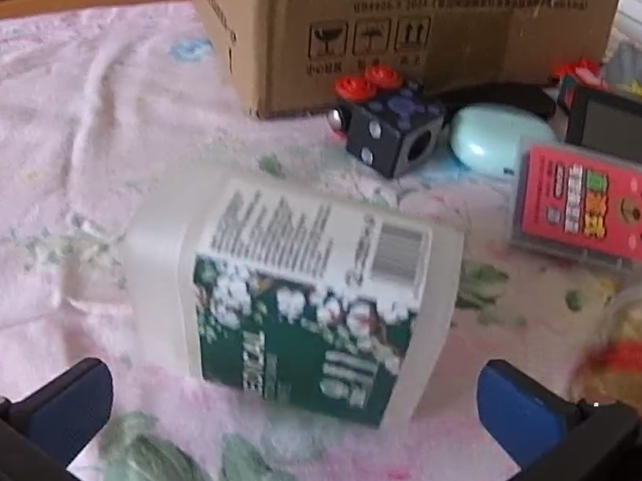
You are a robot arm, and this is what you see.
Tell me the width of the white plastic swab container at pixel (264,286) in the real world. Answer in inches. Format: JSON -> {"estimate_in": 2.3}
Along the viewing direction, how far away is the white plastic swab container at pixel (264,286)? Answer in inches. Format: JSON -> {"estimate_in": 5.5}
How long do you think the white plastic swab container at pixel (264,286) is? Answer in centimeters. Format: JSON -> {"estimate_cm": 8.4}
